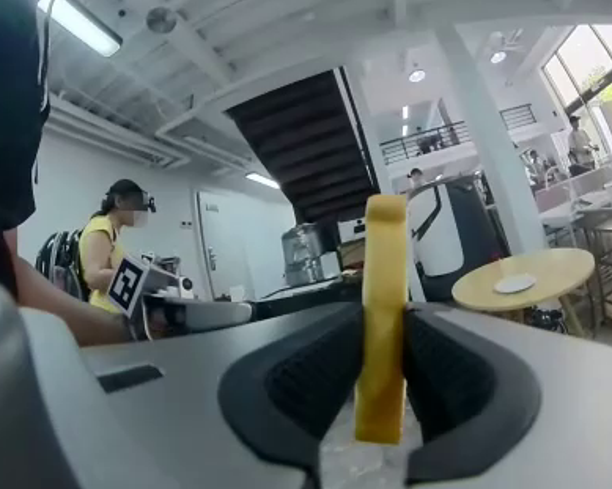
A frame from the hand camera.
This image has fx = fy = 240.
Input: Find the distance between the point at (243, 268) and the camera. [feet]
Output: 14.6 feet
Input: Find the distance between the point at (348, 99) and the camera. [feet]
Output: 7.4 feet
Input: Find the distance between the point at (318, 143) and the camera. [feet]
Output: 9.2 feet
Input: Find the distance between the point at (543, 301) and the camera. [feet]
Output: 1.6 feet
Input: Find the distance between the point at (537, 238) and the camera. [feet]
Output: 3.7 feet
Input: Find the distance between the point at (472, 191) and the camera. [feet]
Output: 5.3 feet
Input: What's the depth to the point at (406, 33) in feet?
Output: 4.5 feet
